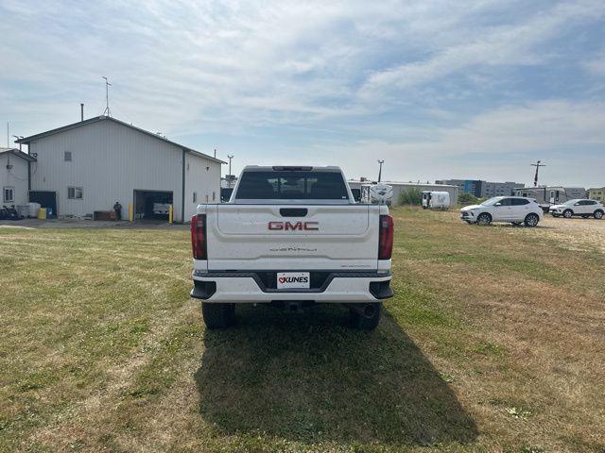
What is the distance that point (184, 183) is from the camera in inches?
874

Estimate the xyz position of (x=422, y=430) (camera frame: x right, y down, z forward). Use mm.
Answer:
(975, 1668, 3010)

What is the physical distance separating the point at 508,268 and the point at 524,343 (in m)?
5.22

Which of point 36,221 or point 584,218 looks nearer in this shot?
point 36,221

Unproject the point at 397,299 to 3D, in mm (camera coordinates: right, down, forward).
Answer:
(1684, 1299, 6547)

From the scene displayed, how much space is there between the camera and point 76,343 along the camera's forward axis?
14.7 feet

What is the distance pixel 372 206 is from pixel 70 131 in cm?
2426

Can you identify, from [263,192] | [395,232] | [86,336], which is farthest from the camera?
[395,232]

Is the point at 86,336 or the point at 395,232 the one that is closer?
the point at 86,336

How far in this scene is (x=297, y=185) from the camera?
5.80 m

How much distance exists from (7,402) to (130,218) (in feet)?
68.5

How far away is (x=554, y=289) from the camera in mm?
7473

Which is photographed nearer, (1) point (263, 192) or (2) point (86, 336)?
(2) point (86, 336)

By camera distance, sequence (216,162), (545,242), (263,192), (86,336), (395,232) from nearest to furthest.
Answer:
1. (86,336)
2. (263,192)
3. (545,242)
4. (395,232)
5. (216,162)

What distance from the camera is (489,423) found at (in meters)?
3.12

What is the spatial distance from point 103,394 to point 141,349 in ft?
3.13

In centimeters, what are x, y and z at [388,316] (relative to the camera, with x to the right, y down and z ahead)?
(130, 137, 561)

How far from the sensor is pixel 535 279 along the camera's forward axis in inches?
325

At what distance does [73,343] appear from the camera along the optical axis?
4.49 metres

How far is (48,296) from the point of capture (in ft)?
20.5

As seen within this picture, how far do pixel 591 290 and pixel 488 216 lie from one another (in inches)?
625

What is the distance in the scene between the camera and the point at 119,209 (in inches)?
883

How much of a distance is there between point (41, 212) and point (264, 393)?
23966 mm
